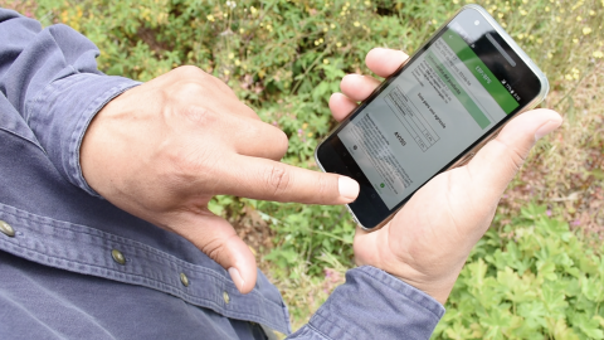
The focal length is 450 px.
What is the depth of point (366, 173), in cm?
28.6
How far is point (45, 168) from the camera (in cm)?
19.4
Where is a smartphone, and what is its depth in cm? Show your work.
Pixel: (430, 113)
Endpoints: (347, 204), (514, 43)
Apparent span = √((514 - 347)² + (204 - 43)²) = 232 px
Physical span ≈ 13.5 cm
Depth = focal length × physical span / apparent span = 450 × 13.5 / 232 = 26.2 cm
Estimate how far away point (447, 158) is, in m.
0.258
